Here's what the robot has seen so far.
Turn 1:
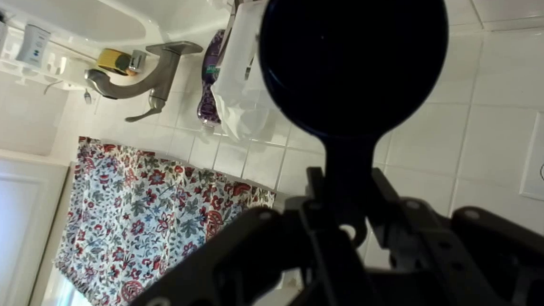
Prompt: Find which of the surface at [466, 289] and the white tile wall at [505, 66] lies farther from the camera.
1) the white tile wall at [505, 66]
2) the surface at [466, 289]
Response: 1

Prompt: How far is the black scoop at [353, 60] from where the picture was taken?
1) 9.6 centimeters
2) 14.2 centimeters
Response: 2

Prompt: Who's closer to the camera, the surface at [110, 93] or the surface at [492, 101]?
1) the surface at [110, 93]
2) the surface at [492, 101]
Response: 2

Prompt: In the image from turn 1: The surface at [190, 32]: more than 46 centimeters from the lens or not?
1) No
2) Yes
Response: 2

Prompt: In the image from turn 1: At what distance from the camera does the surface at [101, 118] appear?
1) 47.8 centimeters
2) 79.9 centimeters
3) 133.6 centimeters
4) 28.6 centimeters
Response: 3

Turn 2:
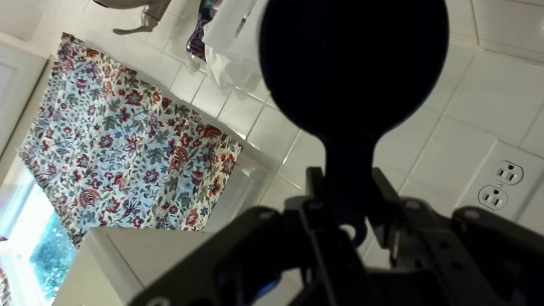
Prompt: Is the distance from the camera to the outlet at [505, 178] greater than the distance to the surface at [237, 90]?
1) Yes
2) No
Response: 2

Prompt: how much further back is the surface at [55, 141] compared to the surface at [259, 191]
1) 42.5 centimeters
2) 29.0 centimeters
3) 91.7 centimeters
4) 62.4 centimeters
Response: 1

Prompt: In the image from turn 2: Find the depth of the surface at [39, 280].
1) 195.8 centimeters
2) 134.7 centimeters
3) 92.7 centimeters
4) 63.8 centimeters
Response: 2

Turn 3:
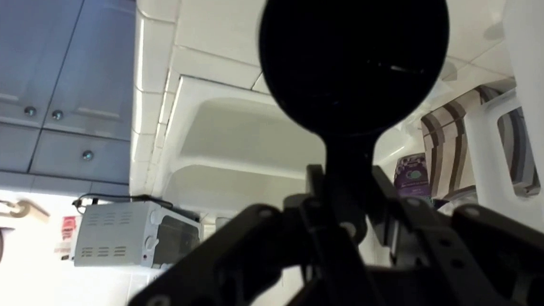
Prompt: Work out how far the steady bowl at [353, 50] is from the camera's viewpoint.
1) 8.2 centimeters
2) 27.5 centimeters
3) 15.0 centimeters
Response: 3

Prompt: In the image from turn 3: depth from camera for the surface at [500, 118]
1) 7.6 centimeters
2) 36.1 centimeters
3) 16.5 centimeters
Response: 2

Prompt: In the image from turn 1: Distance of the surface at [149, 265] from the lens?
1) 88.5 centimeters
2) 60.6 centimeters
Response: 1

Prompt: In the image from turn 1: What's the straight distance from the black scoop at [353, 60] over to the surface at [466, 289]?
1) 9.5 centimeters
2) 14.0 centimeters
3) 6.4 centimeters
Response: 1

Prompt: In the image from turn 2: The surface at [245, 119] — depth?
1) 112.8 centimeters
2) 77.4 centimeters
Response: 2

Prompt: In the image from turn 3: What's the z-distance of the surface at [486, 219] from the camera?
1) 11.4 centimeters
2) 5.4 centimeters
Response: 1

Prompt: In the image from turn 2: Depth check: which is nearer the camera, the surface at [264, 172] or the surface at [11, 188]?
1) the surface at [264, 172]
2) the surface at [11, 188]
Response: 1

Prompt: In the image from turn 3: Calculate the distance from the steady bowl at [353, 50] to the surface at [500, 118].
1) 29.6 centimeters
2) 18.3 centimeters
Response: 1

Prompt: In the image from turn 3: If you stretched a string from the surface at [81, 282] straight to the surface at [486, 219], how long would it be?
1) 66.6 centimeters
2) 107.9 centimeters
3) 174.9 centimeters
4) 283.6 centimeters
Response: 3

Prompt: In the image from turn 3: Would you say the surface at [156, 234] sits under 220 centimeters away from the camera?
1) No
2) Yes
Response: 2

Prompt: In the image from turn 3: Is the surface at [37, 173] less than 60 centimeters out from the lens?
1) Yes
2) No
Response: 2

